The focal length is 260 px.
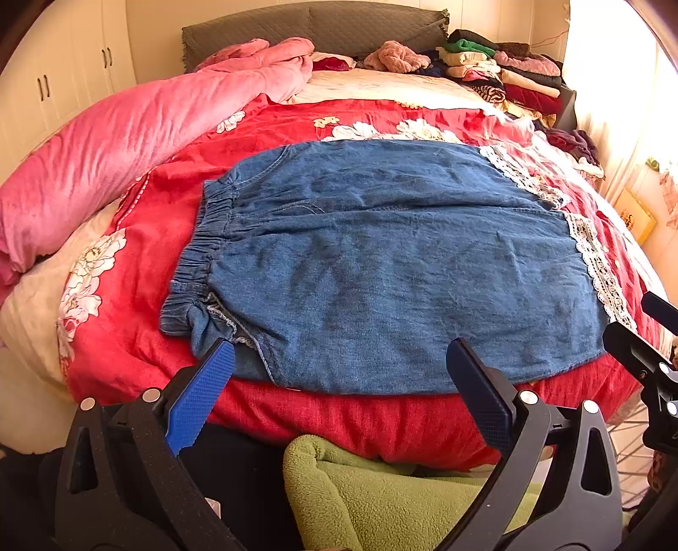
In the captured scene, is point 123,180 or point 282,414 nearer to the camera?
point 282,414

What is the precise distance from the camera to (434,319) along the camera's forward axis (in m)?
0.187

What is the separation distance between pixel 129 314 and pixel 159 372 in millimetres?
88

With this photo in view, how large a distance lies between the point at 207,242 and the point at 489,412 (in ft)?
0.799

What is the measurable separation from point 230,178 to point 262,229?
112 mm

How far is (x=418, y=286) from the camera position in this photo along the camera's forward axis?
8.02 inches

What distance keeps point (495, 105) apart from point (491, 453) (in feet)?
5.919

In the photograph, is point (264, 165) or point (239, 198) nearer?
point (239, 198)

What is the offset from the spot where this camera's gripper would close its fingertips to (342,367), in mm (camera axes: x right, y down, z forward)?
(3, 28, 31)

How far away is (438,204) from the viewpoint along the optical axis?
0.873 ft

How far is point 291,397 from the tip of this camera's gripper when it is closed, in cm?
6.5

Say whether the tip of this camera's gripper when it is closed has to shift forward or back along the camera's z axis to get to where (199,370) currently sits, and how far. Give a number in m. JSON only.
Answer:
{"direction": "back", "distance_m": 0.052}

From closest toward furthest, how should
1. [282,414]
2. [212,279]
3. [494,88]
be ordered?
[282,414] < [212,279] < [494,88]

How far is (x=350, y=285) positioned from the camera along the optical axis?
202 millimetres

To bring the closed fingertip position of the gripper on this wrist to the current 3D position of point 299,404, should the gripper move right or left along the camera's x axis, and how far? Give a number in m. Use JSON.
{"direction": "left", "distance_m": 0.026}

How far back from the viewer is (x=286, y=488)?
10.7 centimetres

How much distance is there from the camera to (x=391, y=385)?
160 millimetres

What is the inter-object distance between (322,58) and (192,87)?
53.05 inches

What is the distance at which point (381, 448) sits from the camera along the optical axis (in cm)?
15.8

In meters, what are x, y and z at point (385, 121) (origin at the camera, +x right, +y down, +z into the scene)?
(0.090, -0.282, 0.432)

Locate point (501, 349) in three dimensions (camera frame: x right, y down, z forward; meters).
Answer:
(0.128, 0.062, 0.169)

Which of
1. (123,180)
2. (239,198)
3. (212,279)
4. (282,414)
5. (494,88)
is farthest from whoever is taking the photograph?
(494,88)

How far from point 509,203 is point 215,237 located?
34.1cm

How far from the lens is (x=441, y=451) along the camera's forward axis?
0.515 feet

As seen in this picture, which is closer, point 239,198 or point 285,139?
point 239,198

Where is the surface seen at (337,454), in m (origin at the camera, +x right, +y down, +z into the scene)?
(0.000, 0.132, 0.154)

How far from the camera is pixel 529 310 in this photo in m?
0.186
